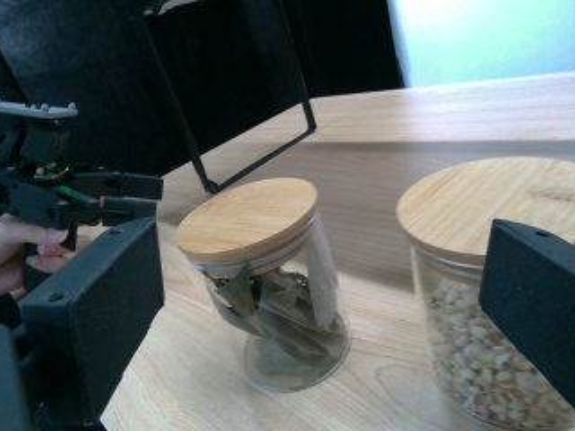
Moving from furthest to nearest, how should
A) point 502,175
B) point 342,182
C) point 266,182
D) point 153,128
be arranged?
point 153,128 > point 342,182 > point 266,182 > point 502,175

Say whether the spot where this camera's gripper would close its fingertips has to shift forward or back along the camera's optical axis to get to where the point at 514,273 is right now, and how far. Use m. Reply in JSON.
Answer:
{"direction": "back", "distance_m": 0.029}

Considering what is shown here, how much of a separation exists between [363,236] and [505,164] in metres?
0.148

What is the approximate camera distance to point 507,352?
129mm

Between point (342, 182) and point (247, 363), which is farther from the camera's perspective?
point (342, 182)

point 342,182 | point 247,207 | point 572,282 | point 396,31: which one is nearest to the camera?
point 572,282

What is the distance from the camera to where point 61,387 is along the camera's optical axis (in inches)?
2.49

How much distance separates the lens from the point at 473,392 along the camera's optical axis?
0.146m

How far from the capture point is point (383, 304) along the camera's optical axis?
0.732 ft

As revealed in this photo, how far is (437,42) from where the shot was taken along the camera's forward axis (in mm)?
1738

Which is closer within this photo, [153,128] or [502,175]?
[502,175]

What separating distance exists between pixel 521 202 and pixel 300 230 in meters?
0.079

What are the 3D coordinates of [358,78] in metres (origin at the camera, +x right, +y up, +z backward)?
(0.295, 0.572, -1.621)

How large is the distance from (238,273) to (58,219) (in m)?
0.201

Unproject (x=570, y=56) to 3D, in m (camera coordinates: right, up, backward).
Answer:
(1.084, 0.609, -1.485)

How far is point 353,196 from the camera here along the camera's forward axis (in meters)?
0.354

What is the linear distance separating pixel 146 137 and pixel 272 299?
4.169 ft

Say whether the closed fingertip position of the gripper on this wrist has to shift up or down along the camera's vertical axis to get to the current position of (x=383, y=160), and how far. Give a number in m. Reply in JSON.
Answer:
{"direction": "up", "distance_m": 0.063}

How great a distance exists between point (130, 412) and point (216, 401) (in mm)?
50

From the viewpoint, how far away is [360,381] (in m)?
0.182

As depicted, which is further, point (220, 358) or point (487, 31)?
point (487, 31)

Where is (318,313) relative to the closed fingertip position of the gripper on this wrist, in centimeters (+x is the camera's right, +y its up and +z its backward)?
(0.6, -3.8, -6.5)

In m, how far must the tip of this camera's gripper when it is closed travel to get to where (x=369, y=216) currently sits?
0.209

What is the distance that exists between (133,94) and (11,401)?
4.453ft

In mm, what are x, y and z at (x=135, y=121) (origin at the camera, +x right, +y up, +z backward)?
(-497, 309, -1275)

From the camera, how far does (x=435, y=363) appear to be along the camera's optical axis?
0.528 feet

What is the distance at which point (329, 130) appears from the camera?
0.555 meters
